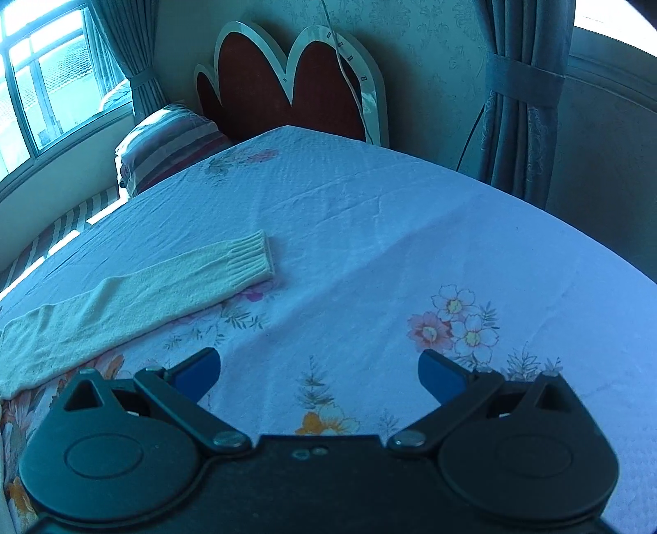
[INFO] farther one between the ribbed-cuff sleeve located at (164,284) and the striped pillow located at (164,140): the striped pillow
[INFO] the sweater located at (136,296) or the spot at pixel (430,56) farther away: the spot at pixel (430,56)
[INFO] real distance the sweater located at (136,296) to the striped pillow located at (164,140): 1082 millimeters
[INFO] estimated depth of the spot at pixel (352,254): 253 millimeters
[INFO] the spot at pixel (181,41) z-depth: 1280 millimeters
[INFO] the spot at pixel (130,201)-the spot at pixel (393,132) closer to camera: the spot at pixel (130,201)
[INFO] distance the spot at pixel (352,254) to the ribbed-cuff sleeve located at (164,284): 177 millimeters
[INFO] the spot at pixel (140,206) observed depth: 438 millimeters
